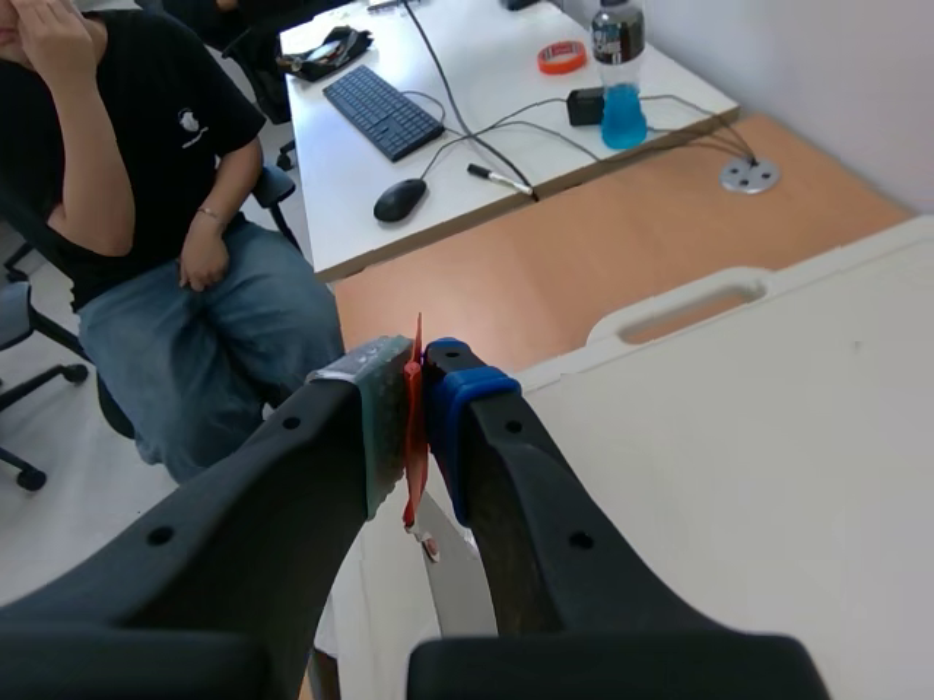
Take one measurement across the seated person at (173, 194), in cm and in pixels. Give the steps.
Real size ≈ 44.9 cm
Opposite edges: (53, 264), (261, 145)
Apparent size = sqrt((261 - 53)^2 + (264 - 145)^2) = 240 px
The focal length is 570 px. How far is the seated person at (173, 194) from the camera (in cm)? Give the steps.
Depth = focal length * real size / apparent size = 570 * 44.9 / 240 = 106.6 cm
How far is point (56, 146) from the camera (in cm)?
90.1
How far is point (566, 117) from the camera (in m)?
0.943
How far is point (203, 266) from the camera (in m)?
1.074
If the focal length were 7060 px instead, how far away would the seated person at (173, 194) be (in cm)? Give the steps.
Depth = focal length * real size / apparent size = 7060 * 44.9 / 240 = 1320.8 cm
